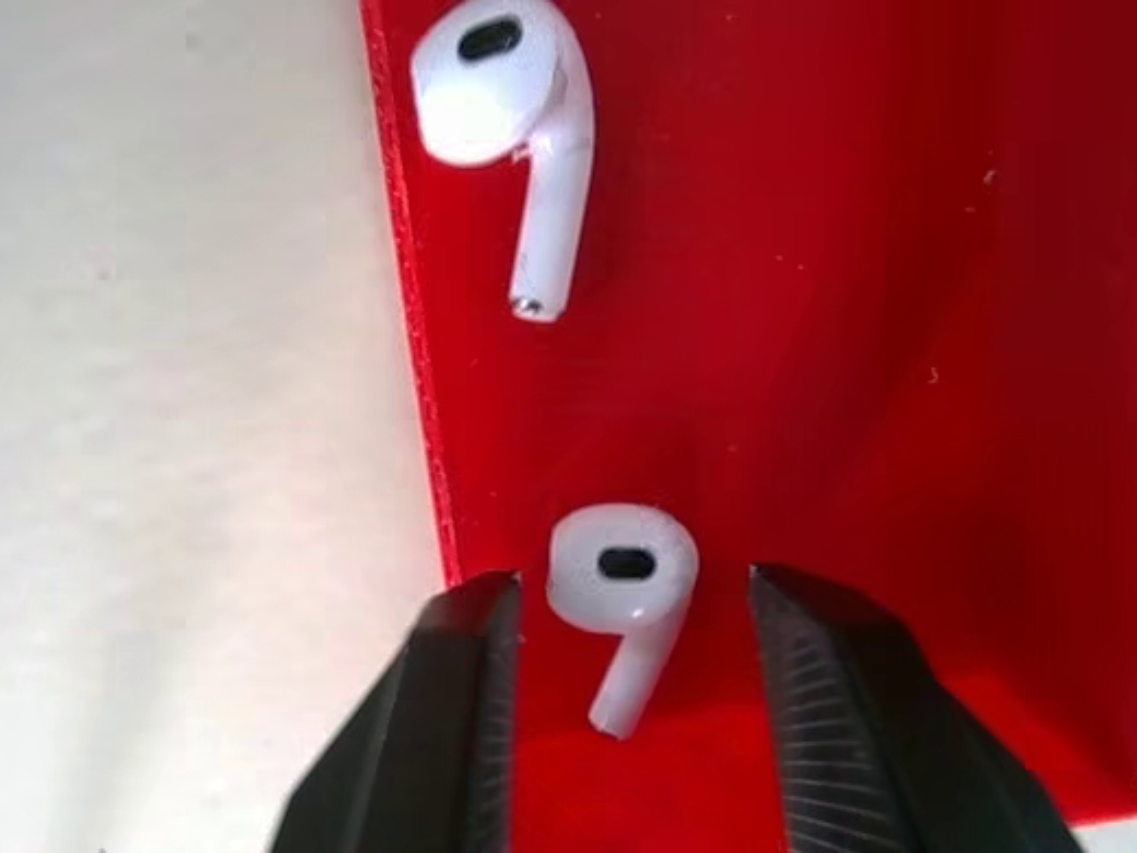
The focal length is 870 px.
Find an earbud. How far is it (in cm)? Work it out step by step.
Location: (622, 574)
Edges: (550, 598), (676, 634)
Size in pixels = √((676 − 550)² + (634 − 598)²) = 131 px
True size ≈ 1.8 cm
Distance from the camera = focal length × true size ÷ size in pixels = 870 × 1.8 ÷ 131 = 12.0 cm
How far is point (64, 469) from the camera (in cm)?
12.5
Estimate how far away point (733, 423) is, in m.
0.119
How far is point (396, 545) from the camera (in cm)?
12.8
